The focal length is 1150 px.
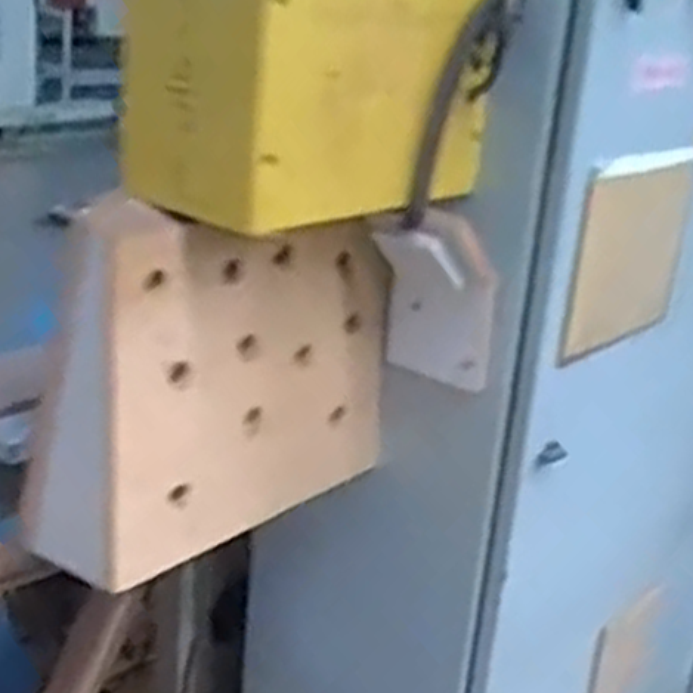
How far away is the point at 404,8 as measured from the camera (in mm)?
1039

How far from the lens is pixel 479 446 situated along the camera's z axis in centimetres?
137.0

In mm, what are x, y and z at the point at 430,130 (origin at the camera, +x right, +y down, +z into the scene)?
(83, -212, 1142)

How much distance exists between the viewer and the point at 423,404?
139.5cm

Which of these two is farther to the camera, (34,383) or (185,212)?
(34,383)

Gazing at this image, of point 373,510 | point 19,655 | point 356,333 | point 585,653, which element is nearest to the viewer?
point 356,333

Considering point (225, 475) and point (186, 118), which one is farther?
point (225, 475)

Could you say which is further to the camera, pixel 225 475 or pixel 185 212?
pixel 225 475

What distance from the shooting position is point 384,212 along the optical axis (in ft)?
3.796

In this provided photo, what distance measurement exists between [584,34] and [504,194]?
7.08 inches

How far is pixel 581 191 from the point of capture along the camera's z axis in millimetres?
1203

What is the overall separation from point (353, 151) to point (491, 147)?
20.3 centimetres

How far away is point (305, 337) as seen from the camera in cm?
124.9

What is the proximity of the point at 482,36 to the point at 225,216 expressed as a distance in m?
0.336

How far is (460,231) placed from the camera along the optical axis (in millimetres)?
1216

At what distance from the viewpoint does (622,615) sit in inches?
67.82

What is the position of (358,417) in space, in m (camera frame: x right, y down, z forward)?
(0.014, 0.085, 1.375)

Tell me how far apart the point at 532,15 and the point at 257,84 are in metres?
0.346

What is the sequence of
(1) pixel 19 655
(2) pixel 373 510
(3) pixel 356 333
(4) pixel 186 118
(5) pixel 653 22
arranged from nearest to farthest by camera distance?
(4) pixel 186 118 < (5) pixel 653 22 < (3) pixel 356 333 < (2) pixel 373 510 < (1) pixel 19 655

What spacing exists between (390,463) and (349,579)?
0.216 metres

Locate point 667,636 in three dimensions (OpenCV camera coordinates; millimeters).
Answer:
(537, 485, 1891)

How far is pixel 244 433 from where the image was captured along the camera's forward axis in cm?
121.0

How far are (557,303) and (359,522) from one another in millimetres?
446
